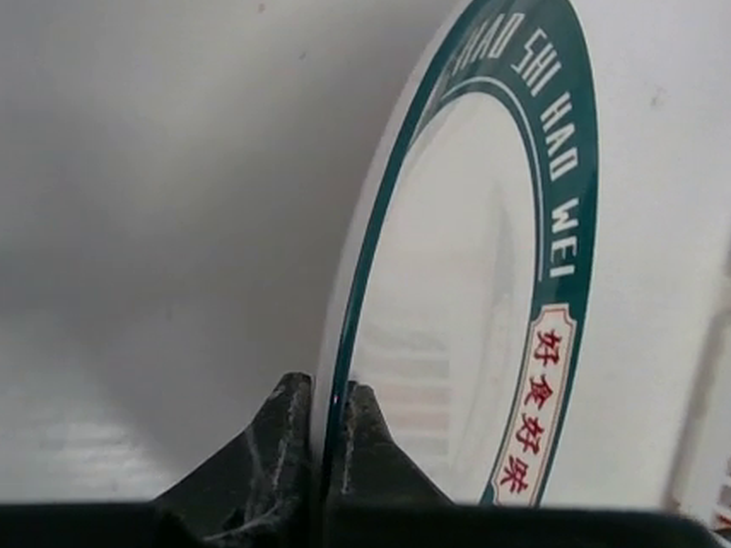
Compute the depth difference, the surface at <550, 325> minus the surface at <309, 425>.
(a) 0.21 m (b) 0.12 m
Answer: (b) 0.12 m
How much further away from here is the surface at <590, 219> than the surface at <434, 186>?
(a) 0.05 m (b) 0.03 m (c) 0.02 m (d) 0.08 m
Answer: (a) 0.05 m
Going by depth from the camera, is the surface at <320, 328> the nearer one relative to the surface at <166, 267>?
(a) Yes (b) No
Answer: (b) No
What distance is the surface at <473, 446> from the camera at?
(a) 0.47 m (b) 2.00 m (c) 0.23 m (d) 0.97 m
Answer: (c) 0.23 m
